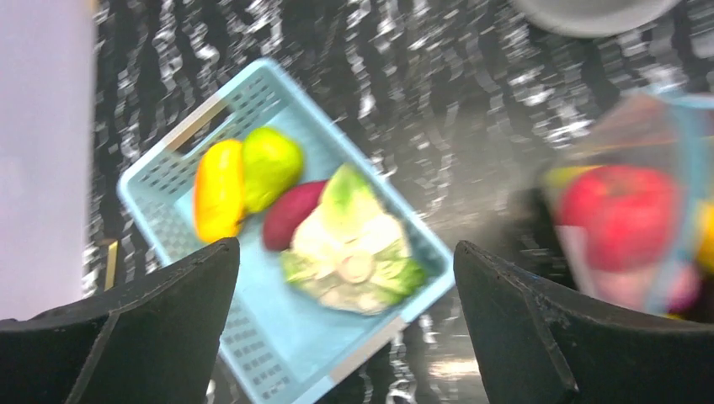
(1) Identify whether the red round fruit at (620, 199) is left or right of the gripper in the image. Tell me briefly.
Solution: The red round fruit at (620, 199)? right.
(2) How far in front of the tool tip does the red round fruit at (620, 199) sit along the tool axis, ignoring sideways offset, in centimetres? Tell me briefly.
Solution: 7.3 cm.
